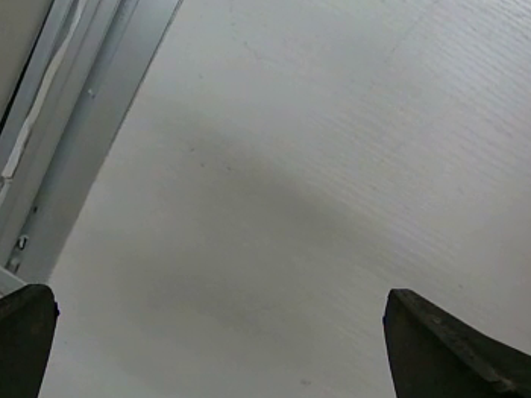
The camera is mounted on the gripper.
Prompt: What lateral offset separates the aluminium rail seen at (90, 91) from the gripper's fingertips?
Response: 8 centimetres to the left

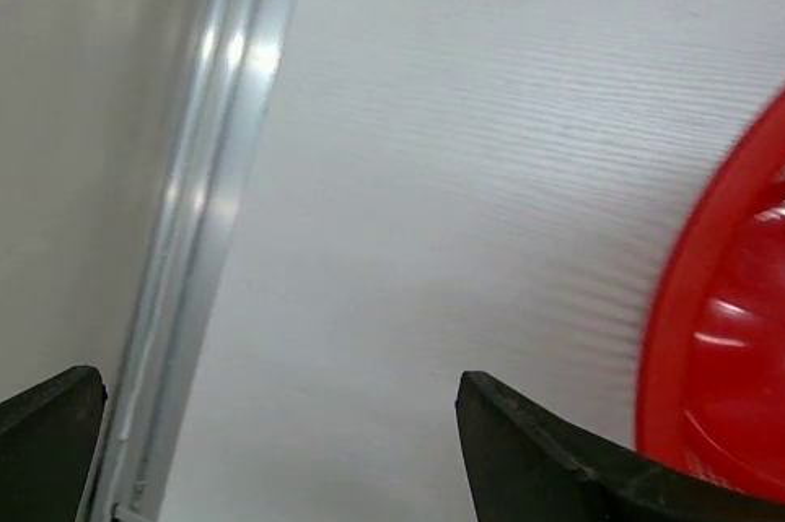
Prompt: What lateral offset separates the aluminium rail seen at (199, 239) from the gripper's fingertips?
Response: 7 centimetres to the left

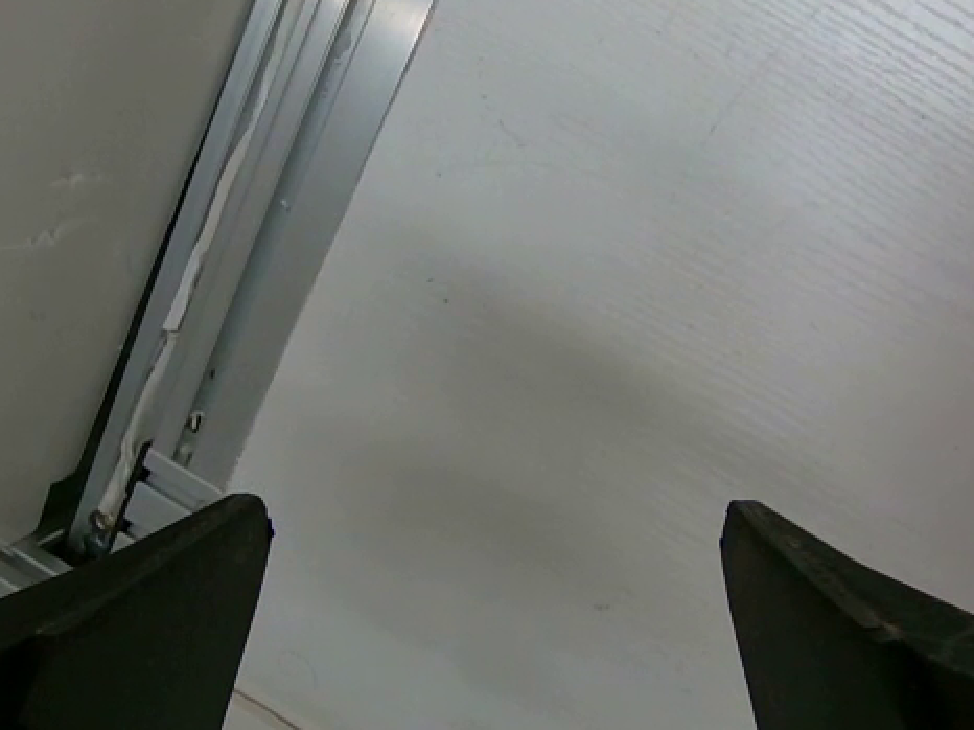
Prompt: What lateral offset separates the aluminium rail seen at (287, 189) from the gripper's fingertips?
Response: 9 centimetres to the left

